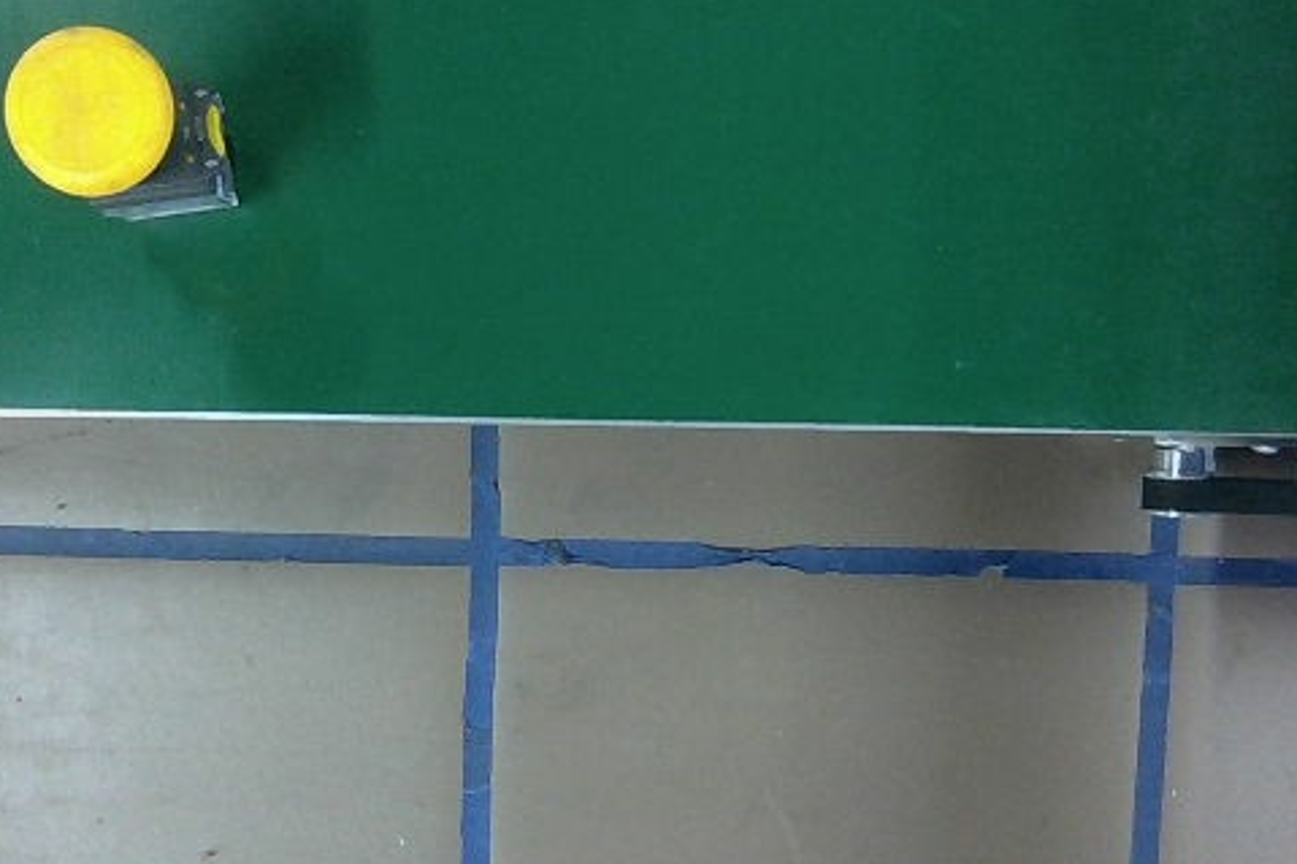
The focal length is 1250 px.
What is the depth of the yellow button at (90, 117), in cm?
29.8
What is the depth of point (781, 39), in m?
0.36
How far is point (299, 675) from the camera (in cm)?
44.3
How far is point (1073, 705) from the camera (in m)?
0.45
